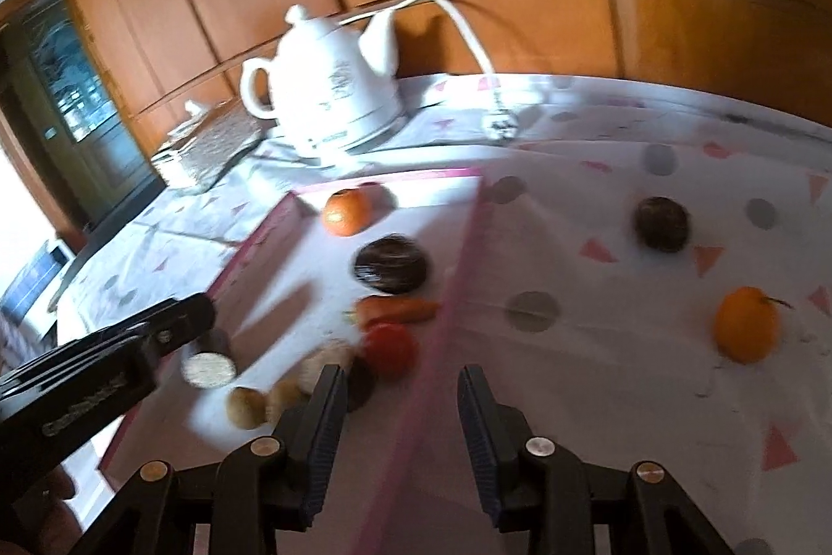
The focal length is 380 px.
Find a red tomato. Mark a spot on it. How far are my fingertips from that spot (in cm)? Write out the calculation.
Where the fingertips would meet: at (404, 377), depth ≈ 12.9 cm
Red tomato: at (390, 350), depth ≈ 18.7 cm
Forward = object depth − fingertip depth = 18.7 − 12.9 = 5.8 cm
Right of the fingertips ≈ -0.6 cm
Down from the fingertips ≈ 0.2 cm
Straight-line distance = √(forward² + right² + down²) = √(5.8² + (-0.6)² + 0.2²) = 5.8 cm
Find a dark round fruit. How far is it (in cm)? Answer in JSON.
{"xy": [661, 224], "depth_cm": 19.5}
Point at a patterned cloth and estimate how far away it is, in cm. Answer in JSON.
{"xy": [586, 330], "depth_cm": 18.4}
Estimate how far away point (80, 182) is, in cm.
268.6
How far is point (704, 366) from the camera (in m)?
0.145
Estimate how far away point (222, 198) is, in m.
0.495
